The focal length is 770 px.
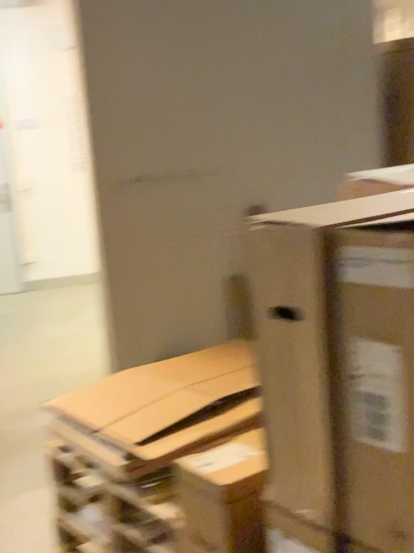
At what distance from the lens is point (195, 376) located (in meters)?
2.71

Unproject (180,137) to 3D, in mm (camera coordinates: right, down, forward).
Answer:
(-117, -608, 3438)

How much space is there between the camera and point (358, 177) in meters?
1.88

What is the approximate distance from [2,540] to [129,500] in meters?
0.80

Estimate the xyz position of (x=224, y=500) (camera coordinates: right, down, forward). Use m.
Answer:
(0.04, 0.54, 1.84)

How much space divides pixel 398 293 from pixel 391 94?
97.6 inches

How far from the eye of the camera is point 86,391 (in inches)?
105

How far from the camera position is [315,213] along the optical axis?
151 cm

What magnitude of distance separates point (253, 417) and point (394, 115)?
1.86m

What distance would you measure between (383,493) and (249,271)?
2098 millimetres

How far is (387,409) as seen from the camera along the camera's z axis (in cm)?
143

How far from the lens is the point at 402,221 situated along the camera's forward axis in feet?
4.60

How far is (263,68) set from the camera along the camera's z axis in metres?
3.51

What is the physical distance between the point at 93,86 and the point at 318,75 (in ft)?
3.37

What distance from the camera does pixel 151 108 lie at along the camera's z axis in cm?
338

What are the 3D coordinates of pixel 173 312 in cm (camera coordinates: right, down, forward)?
(-15, 16, 348)

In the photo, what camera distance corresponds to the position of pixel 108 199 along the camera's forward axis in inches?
132
